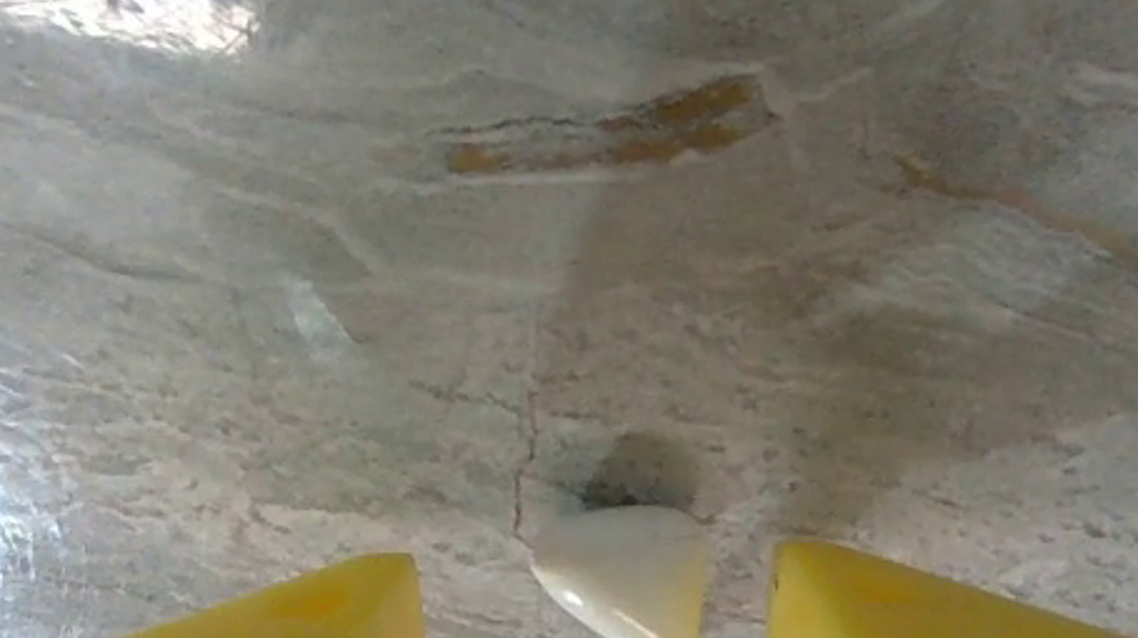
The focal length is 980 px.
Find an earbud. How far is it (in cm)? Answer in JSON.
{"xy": [624, 571], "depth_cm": 8.8}
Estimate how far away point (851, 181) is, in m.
0.074
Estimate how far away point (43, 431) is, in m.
0.094
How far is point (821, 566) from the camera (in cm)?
8.3
